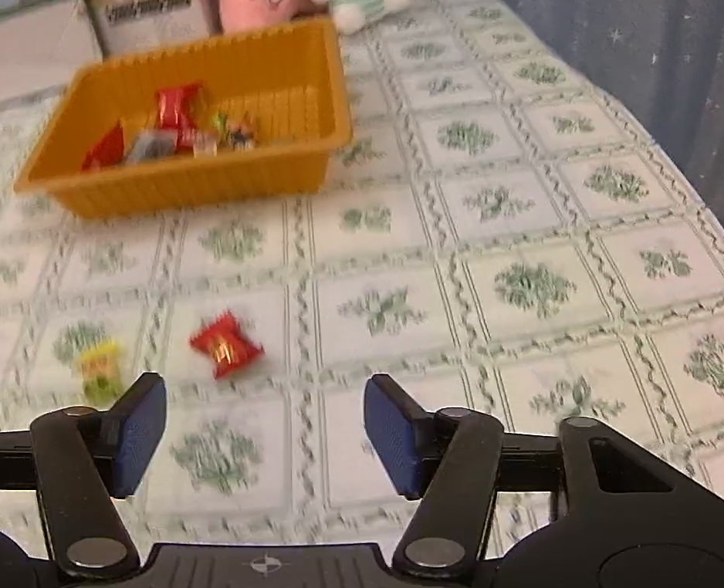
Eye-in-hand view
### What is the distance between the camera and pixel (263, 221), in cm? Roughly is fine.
43 centimeters

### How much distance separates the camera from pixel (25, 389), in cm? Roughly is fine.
33 centimeters

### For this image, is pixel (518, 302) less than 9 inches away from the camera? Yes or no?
no

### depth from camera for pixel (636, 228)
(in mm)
383 millimeters

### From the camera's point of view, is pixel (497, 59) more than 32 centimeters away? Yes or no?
yes

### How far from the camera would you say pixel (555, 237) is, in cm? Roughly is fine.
39 centimeters

